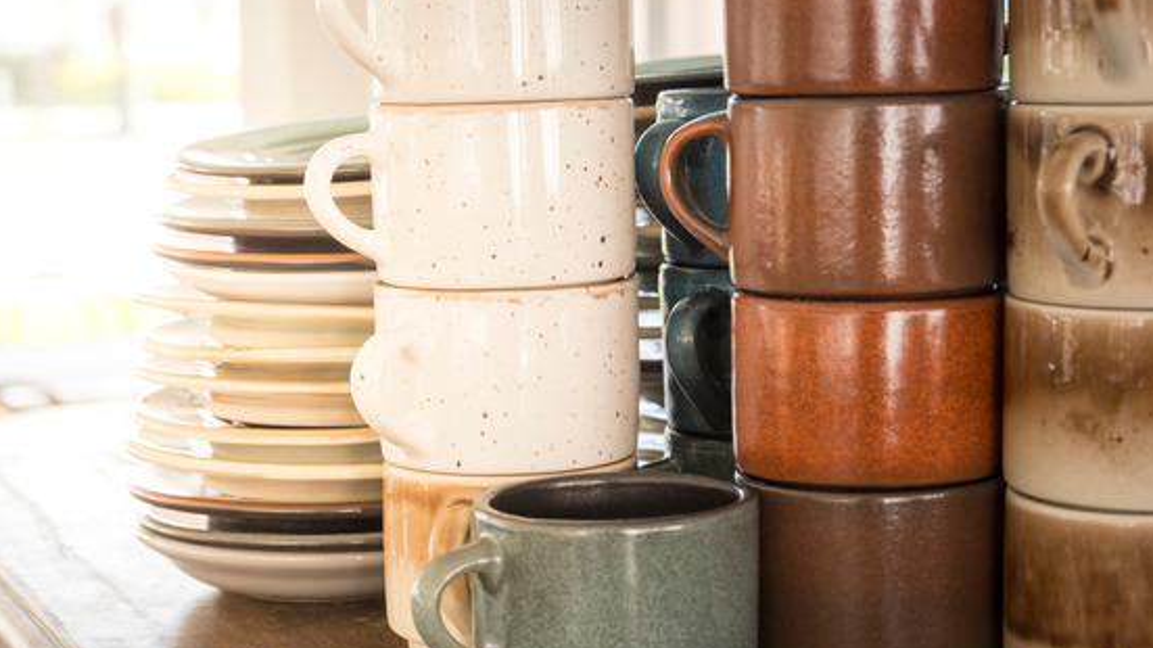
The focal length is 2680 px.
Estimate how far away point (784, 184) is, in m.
0.887
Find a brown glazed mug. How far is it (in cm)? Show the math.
Position in the image: (853, 195)
Edge pixels: (661, 187), (1003, 199)
Span in pixels = √((1003 − 661)² + (199 − 187)²) = 342 px
Real span ≈ 11.3 cm
Distance = focal length × real span / span in pixels = 2680 × 11.3 / 342 = 88.5 cm
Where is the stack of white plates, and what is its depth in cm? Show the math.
Position in the image: (257, 377)
Edge pixels: (249, 134), (270, 598)
Span in pixels = √((270 − 249)² + (598 − 134)²) = 464 px
Real span ≈ 17.6 cm
Distance = focal length × real span / span in pixels = 2680 × 17.6 / 464 = 101.7 cm
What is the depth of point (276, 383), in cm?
100.5
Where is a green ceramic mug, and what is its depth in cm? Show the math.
Position in the image: (604, 603)
Edge pixels: (412, 611), (755, 594)
Span in pixels = √((755 − 412)² + (611 − 594)²) = 343 px
Real span ≈ 10.8 cm
Distance = focal length × real span / span in pixels = 2680 × 10.8 / 343 = 84.4 cm
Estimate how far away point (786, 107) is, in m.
0.880
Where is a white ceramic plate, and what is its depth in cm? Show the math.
Position in the image: (274, 569)
Edge pixels: (136, 536), (381, 584)
Span in pixels = √((381 − 136)² + (584 − 536)²) = 250 px
Real span ≈ 9.4 cm
Distance = focal length × real span / span in pixels = 2680 × 9.4 / 250 = 100.8 cm
